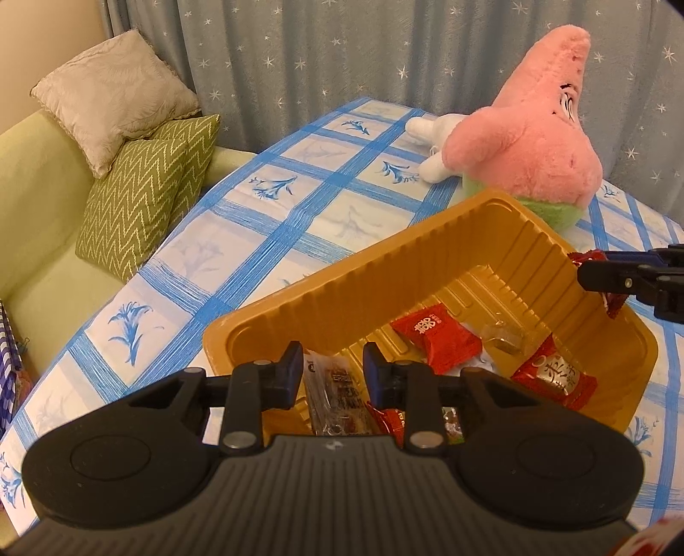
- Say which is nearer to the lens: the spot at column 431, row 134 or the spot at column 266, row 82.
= spot at column 431, row 134
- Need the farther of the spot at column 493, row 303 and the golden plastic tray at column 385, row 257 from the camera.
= spot at column 493, row 303
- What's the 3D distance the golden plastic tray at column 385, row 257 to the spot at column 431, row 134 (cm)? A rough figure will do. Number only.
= 28
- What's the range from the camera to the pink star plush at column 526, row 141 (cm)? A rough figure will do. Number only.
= 23
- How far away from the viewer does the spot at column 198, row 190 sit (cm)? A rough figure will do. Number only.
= 78
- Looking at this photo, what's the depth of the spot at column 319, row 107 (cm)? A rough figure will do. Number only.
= 73
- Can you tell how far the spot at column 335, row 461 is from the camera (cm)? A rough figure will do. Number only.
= 5
